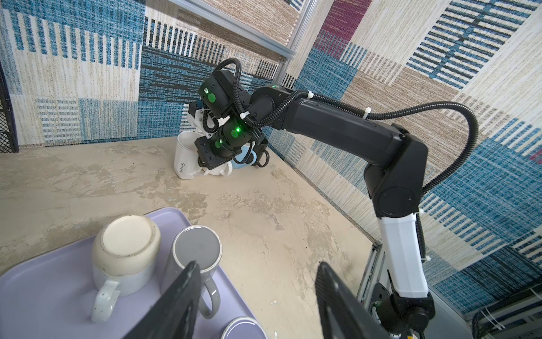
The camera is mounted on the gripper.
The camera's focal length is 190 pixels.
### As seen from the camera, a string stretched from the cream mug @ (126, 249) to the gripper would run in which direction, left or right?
right

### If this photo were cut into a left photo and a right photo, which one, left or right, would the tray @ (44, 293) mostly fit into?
left

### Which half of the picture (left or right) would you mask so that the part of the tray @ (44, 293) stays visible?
right

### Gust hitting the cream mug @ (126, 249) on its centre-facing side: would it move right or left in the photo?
left

